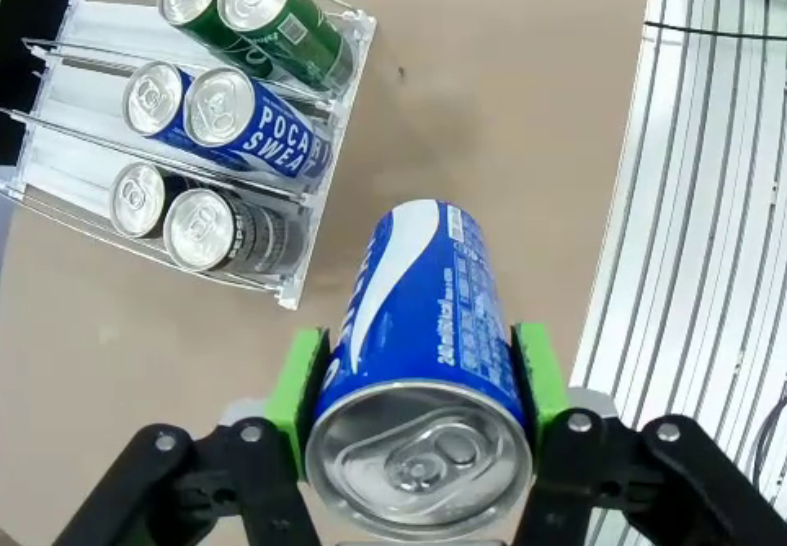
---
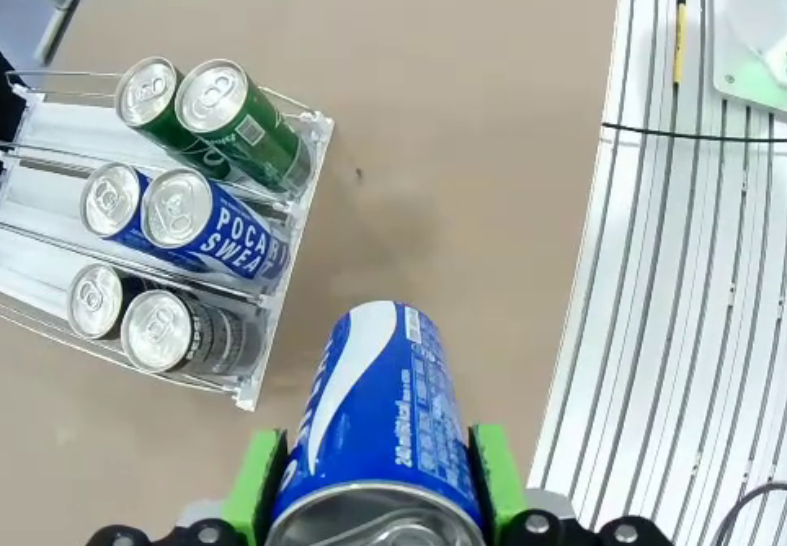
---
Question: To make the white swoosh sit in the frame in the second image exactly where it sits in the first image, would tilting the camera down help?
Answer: yes

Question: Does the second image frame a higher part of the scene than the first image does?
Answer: yes

